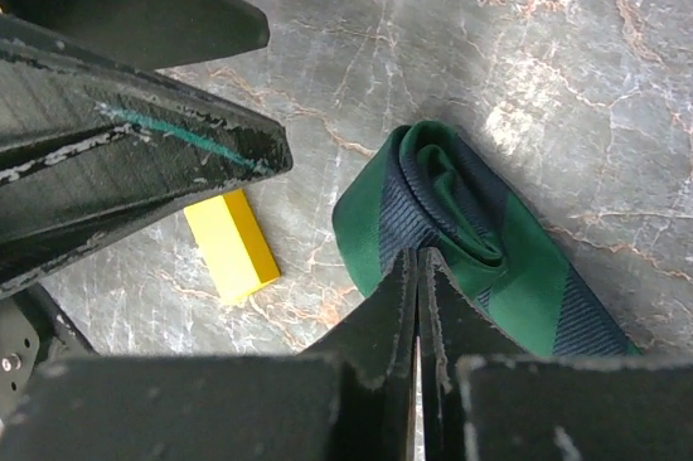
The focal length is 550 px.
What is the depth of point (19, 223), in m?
0.121
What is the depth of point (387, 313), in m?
0.096
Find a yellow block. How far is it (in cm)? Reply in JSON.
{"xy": [224, 227], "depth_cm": 22.8}
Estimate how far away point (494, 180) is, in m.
0.175
